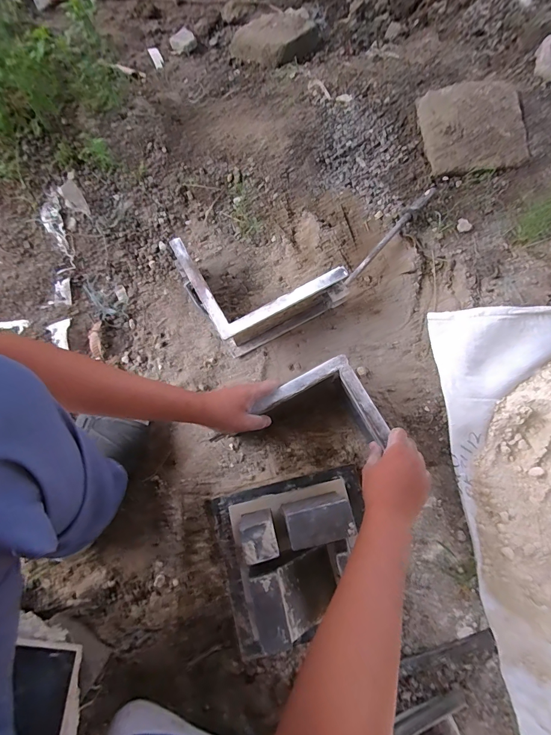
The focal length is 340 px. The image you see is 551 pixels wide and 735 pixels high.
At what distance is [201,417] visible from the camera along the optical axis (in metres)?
0.490

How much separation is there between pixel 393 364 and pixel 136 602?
1.996ft

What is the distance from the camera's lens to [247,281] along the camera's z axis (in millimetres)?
704

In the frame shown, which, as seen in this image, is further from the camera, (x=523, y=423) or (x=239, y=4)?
(x=239, y=4)

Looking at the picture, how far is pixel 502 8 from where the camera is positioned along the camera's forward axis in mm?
897

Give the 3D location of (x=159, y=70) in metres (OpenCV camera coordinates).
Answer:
(-0.357, -0.917, 1.052)

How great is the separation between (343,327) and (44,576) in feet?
2.196

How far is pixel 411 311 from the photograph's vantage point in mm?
684

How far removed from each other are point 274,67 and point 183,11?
0.492 meters

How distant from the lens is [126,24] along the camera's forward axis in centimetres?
115.3

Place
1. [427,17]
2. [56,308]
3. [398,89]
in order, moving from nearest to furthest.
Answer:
[56,308]
[398,89]
[427,17]

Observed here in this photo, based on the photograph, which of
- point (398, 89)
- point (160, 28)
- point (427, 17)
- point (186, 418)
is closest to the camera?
point (186, 418)

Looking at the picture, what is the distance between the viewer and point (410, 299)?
0.685 metres

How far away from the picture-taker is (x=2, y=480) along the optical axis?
0.178m

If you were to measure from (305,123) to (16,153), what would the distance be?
0.618m

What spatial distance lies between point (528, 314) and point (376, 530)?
19.52 inches

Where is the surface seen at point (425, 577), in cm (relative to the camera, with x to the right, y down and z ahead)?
(25.0, 35.0, 56.9)

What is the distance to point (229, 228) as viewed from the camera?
728 millimetres

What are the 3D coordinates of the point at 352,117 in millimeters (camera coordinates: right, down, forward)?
(182, -588, 803)

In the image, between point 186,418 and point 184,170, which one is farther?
point 184,170

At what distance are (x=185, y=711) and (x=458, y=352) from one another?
74.1 centimetres

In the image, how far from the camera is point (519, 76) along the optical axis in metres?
0.784

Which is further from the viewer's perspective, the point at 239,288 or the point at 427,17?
the point at 427,17
